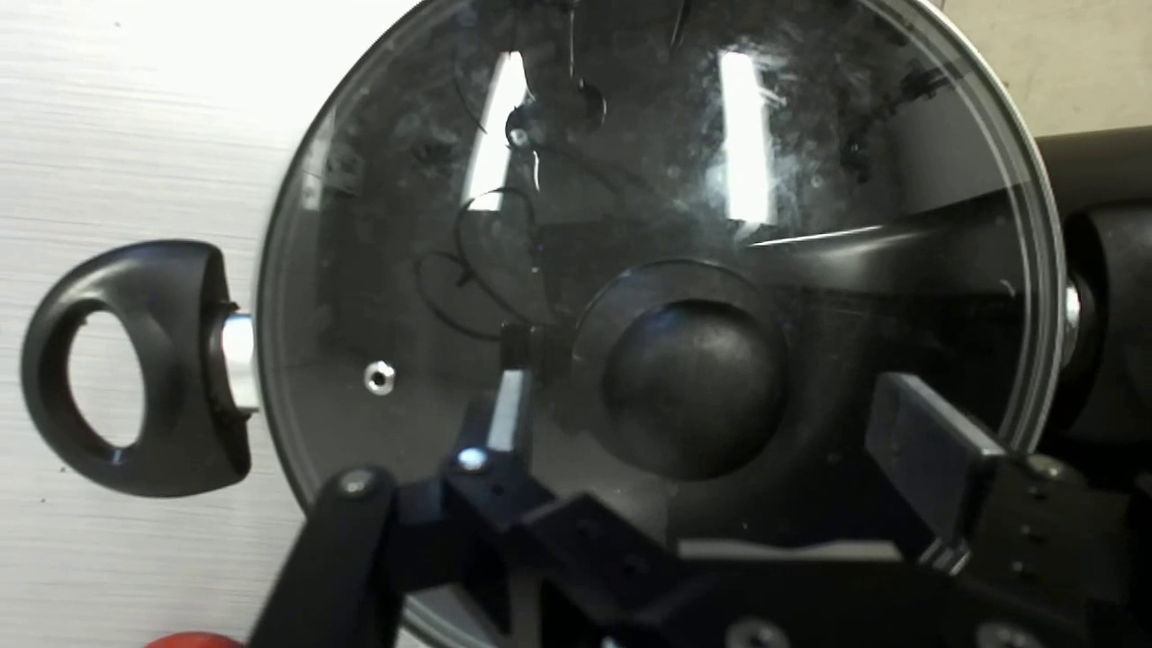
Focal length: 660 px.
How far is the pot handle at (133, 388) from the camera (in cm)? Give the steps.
Actual size ~ 7.8 cm
Endpoints: (113, 250), (150, 496)
Size in pixels = sqrt((150 - 113)**2 + (496 - 250)**2) = 249 px
Depth = focal length * actual size / size in pixels = 660 * 7.8 / 249 = 20.7 cm
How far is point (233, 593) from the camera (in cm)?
33.4
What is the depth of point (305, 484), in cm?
20.6
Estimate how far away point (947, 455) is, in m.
0.132
